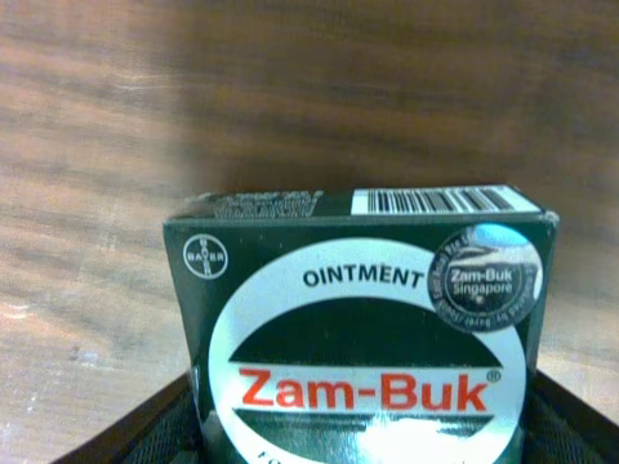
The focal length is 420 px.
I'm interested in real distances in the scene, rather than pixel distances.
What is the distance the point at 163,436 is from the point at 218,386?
0.036 ft

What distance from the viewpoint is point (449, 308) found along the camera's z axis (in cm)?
6.3

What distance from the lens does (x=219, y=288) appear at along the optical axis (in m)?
0.069

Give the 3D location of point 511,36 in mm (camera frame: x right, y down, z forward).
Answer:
(37, -36, 74)

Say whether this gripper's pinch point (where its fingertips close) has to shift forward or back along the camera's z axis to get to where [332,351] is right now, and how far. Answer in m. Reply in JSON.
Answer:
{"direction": "back", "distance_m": 0.026}

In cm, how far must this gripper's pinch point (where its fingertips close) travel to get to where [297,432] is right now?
2.3

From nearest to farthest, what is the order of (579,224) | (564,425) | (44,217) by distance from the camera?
(564,425), (579,224), (44,217)

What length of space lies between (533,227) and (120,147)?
0.276 feet

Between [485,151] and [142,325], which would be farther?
[142,325]

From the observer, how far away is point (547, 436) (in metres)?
0.068

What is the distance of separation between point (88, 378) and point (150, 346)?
0.078ft

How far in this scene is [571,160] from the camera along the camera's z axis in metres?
0.080

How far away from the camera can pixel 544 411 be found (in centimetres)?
6.8

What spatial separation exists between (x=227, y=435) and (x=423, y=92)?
74 mm

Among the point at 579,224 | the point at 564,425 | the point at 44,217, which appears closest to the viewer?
the point at 564,425

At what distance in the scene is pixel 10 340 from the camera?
12.2 centimetres

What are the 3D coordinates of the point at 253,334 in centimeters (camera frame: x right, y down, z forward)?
(-0.9, 1.7, 7.0)

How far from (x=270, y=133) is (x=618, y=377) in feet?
0.335

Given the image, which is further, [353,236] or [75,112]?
[75,112]

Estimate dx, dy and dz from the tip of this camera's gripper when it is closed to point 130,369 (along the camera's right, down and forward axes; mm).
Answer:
(-57, 3, 24)

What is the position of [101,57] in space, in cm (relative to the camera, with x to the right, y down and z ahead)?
(-4.2, -3.5, 8.9)

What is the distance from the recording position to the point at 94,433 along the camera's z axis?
131 millimetres

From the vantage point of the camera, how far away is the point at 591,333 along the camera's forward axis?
0.304ft

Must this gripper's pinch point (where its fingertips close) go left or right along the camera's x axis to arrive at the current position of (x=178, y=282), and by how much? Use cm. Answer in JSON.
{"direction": "left", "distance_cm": 3.0}

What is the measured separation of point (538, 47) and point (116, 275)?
10.6 centimetres

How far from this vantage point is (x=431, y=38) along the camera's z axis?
7.6 centimetres

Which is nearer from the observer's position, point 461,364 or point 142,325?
point 461,364
